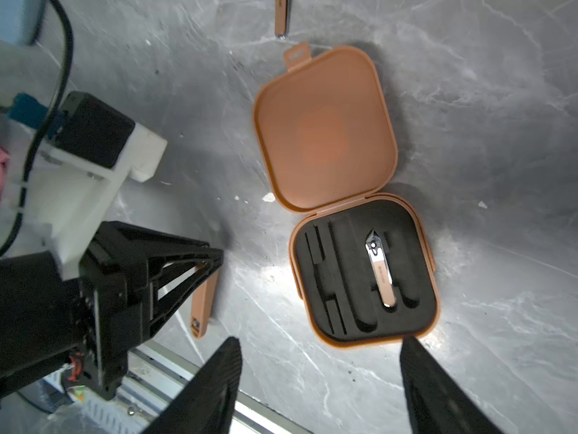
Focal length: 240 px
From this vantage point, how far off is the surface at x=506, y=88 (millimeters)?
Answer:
157 mm
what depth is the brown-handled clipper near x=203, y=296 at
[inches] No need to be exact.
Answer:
10 in
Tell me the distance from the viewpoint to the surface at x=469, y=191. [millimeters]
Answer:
171 mm
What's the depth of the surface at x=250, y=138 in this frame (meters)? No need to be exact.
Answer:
0.23 m
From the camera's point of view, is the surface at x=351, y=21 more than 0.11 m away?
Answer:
Yep
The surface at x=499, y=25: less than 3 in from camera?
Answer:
Nope
